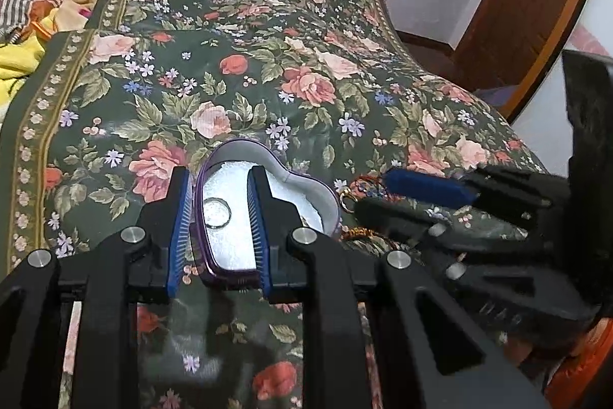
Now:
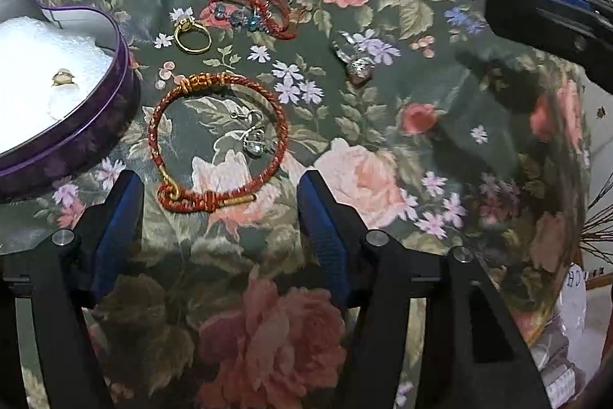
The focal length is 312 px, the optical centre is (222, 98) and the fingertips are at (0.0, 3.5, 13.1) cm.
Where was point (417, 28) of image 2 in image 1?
[464, 208]
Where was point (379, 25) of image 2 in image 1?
[442, 204]
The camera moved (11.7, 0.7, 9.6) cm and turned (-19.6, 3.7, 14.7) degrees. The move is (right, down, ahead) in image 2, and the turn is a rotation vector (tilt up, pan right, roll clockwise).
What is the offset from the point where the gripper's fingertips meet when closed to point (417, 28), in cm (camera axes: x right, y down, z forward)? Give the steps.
Match in image 1: (464, 208)
Lens distortion: too large to triangulate
Depth by eye ≈ 16.0 cm
Right of the camera ≈ 12.0 cm
Down from the camera ≈ -4.3 cm
From the fingertips = (right, down, depth) − fingertips = (12.0, -4.3, 16.0) − (0.0, 3.5, 13.1) = (12.0, -7.8, 2.9) cm
Is that point where the fingertips would close? no
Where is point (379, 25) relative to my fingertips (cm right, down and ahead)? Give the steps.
Match in image 1: (442, 204)
Lens distortion: too large to triangulate
Depth by eye ≈ 17.2 cm
Right of the camera ≈ 9.8 cm
Down from the camera ≈ -4.5 cm
From the fingertips = (right, down, depth) − fingertips = (9.8, -4.5, 17.2) − (0.0, 3.5, 13.1) = (9.8, -8.0, 4.1) cm
Is that point where the fingertips would close? no
